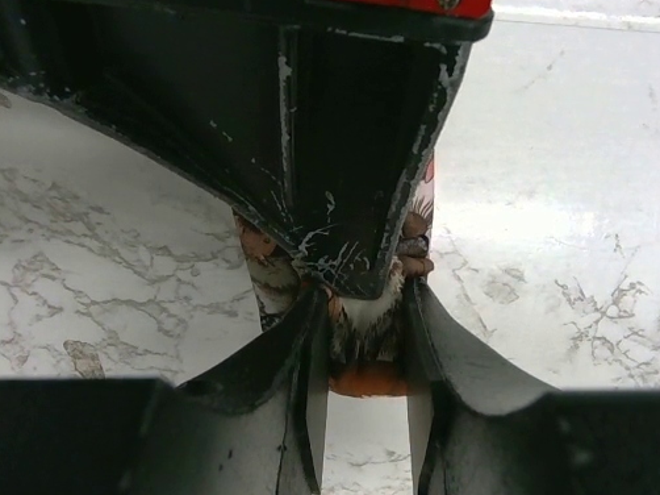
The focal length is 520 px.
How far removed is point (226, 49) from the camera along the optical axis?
8.3 centimetres

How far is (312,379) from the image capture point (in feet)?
0.33

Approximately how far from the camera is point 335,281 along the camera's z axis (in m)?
0.13

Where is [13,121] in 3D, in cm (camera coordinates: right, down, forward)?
(-8.7, -3.5, 14.7)

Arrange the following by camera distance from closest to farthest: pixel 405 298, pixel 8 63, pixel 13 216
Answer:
pixel 8 63
pixel 405 298
pixel 13 216

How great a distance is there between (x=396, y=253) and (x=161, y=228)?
7.0 centimetres

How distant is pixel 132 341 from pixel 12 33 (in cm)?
11.3

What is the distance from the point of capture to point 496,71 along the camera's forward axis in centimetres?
14.1

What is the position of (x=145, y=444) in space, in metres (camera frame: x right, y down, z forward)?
(-0.013, 0.014, 0.038)

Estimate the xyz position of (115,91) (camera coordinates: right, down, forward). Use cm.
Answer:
(-3.7, -2.7, 9.1)

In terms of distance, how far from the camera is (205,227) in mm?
156

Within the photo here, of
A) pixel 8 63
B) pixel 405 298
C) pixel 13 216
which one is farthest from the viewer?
pixel 13 216

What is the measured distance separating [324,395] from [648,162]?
0.388 ft

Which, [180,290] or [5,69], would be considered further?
[180,290]

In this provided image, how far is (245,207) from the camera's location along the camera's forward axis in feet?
0.36

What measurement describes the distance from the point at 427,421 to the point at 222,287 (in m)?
0.09

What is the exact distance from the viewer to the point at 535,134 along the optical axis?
146 mm

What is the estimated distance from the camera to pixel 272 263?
0.477ft

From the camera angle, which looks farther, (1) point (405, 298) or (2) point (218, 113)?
(1) point (405, 298)

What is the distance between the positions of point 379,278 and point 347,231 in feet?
0.06

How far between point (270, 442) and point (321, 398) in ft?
0.18

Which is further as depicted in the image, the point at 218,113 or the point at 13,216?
the point at 13,216

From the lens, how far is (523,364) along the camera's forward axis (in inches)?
6.72
